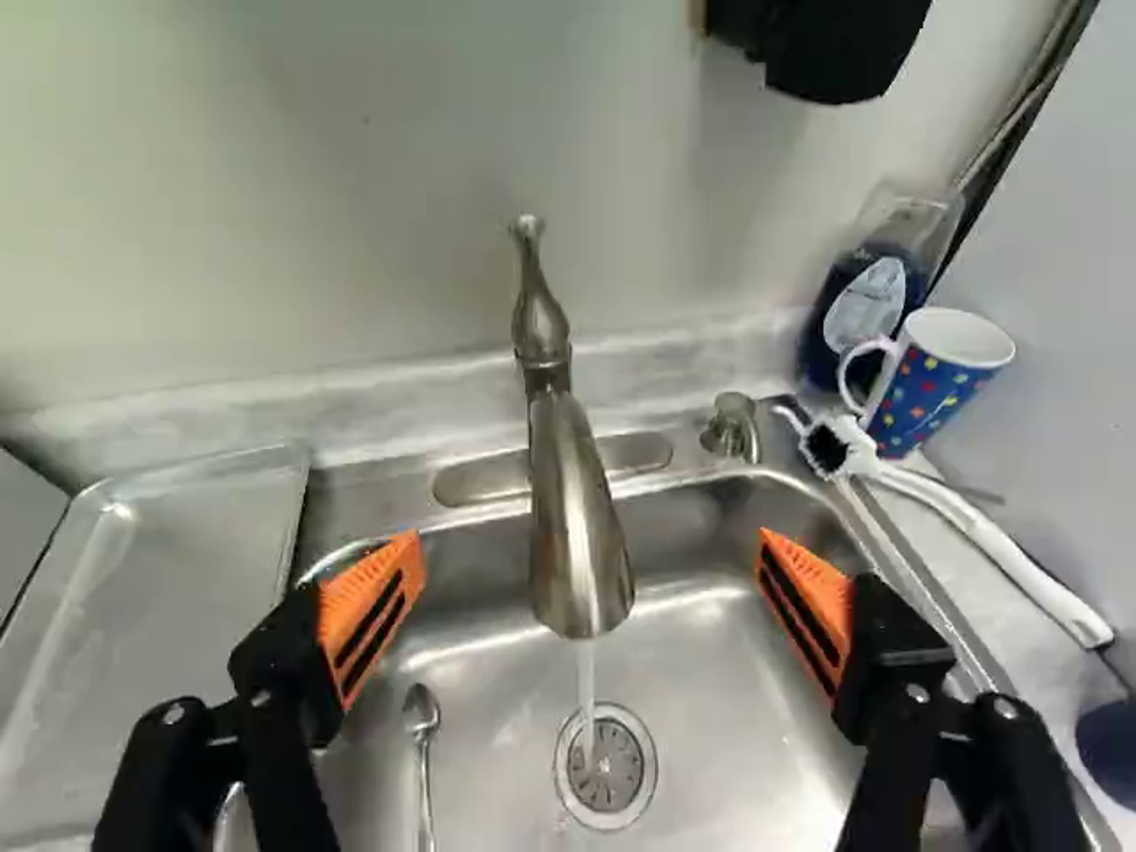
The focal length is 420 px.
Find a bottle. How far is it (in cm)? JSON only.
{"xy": [877, 283], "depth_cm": 40.1}
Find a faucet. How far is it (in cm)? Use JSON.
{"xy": [581, 586], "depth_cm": 19.1}
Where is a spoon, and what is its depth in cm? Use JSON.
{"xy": [419, 709], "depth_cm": 48.3}
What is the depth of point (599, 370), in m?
0.483
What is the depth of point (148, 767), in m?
0.087
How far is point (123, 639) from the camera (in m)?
0.351
